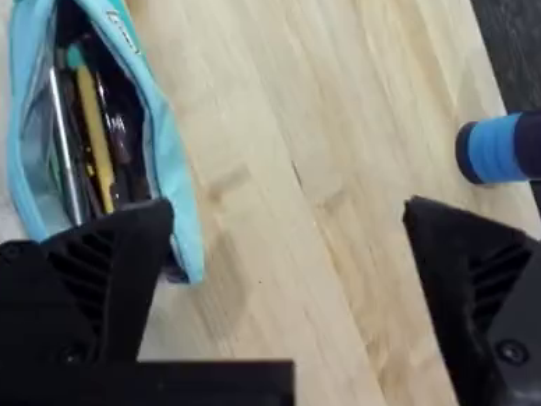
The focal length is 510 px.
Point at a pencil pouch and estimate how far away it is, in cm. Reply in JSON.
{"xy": [77, 55], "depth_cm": 35.1}
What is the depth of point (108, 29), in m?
0.295
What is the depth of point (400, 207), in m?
0.535
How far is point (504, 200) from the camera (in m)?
0.619
